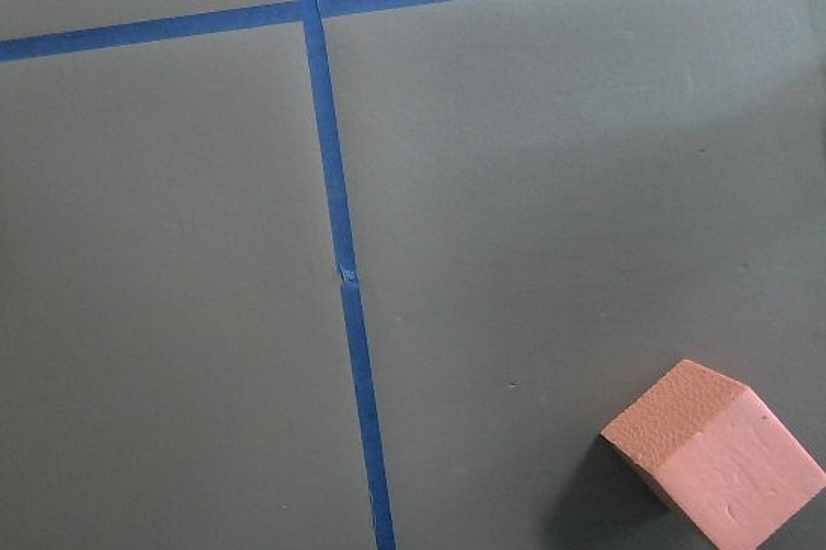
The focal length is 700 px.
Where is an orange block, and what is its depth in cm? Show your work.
Location: (699, 435)
Edge pixels: (666, 501), (768, 409)
Span in pixels = √((768 − 666)² + (501 − 409)²) = 137 px
Real span ≈ 6.1 cm
Distance = focal length × real span ÷ span in pixels = 700 × 6.1 ÷ 137 = 31.2 cm
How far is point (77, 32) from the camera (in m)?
0.34
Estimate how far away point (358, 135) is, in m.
0.35
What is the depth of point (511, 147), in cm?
35.4
